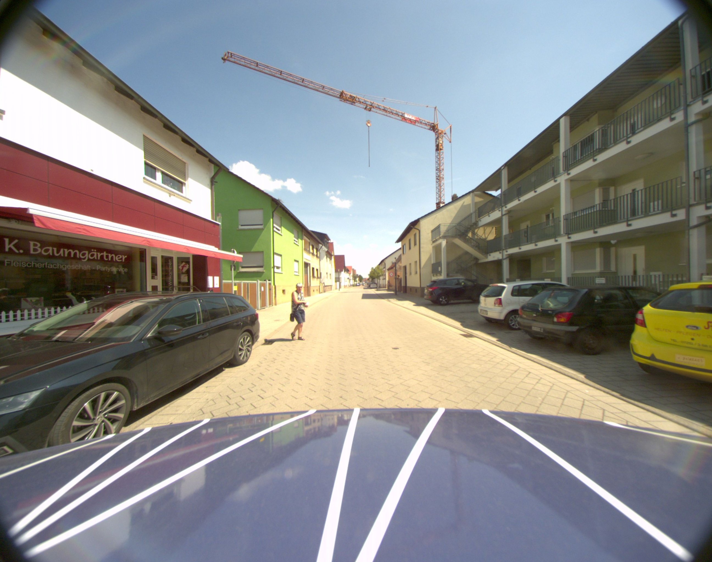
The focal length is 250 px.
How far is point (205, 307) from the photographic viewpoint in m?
4.27

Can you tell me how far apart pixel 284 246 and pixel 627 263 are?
20164 millimetres

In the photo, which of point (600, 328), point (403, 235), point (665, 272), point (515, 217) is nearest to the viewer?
point (600, 328)

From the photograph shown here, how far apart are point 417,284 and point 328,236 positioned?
2419 centimetres

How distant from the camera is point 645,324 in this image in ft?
12.0

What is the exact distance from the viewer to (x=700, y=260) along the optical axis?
289 inches

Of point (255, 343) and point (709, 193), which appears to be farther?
point (709, 193)

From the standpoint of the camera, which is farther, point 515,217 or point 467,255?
point 467,255

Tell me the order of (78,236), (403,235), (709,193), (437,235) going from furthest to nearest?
(403,235)
(437,235)
(709,193)
(78,236)

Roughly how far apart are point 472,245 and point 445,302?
10.4m

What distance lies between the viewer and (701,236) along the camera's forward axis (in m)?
7.33

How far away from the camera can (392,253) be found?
5827 centimetres

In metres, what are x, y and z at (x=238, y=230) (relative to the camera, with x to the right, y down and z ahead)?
(-8.05, -3.61, 16.89)

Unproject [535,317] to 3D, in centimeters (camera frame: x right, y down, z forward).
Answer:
(411, 78, 577)

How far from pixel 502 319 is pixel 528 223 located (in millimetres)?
14735

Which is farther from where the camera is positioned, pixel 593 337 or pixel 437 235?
pixel 437 235

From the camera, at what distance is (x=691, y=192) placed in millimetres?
7451

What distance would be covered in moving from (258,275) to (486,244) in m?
17.2

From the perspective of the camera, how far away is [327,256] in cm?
4186

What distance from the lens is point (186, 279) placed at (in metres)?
9.38

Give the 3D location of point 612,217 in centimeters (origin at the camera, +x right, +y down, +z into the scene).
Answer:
(990, -257, 971)

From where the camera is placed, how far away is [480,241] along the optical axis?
22801 millimetres

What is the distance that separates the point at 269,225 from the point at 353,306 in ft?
25.7
